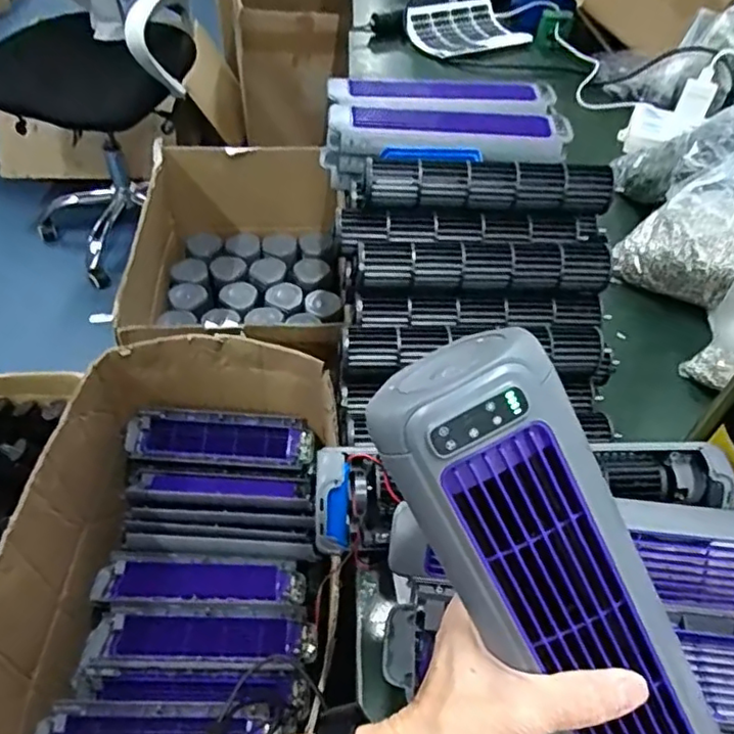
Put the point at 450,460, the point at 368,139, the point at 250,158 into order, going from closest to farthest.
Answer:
the point at 450,460
the point at 368,139
the point at 250,158

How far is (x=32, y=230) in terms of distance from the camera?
1.57 m

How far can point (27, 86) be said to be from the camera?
1.27m

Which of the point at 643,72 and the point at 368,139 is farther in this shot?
the point at 643,72

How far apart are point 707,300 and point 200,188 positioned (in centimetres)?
90.1

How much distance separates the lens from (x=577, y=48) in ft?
3.56

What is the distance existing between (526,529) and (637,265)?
0.50m

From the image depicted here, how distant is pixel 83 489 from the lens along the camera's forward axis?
809 millimetres

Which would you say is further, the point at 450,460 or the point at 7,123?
the point at 7,123

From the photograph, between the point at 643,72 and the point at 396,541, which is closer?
the point at 396,541

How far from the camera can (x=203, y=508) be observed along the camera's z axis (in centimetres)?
85.3

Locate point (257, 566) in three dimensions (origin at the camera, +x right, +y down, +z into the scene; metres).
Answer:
(-0.154, 0.282, 0.832)

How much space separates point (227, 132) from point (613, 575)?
1.83m

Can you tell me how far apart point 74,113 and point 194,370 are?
2.488 ft

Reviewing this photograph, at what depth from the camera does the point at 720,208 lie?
0.64 meters

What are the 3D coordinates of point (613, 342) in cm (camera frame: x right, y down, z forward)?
(25.2, -2.3, 63.6)

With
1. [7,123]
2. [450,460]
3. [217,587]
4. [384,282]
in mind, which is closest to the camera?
[450,460]

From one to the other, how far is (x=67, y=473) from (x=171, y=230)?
0.60 metres

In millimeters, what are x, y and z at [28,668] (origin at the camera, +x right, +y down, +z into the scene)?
(-386, 343, 657)

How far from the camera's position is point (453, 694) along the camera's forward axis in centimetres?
27.9

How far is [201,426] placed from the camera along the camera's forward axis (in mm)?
916

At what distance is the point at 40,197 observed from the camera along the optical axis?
158.1 centimetres

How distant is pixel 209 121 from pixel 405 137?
115.7 cm
